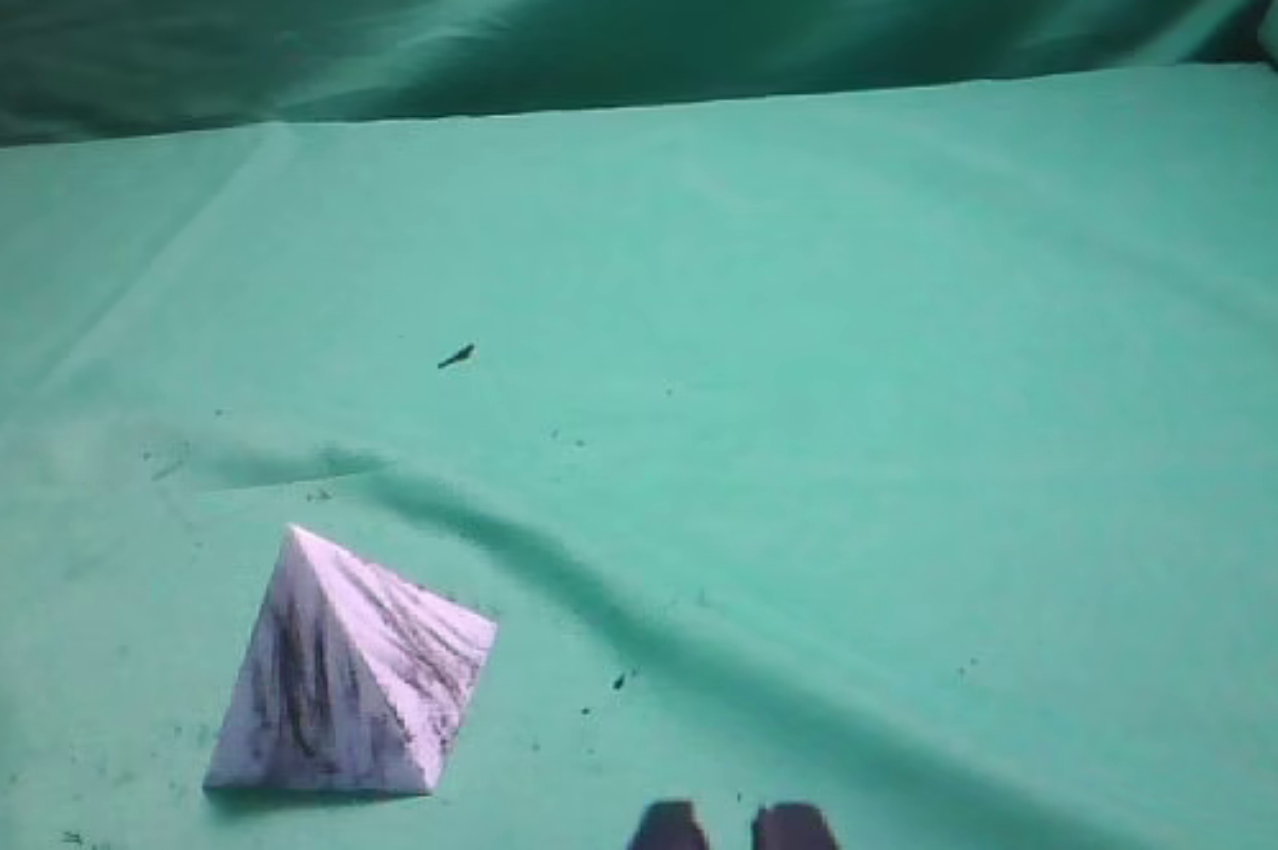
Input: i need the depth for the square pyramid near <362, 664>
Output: 29.9cm.
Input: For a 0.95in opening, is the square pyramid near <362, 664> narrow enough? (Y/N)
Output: N.
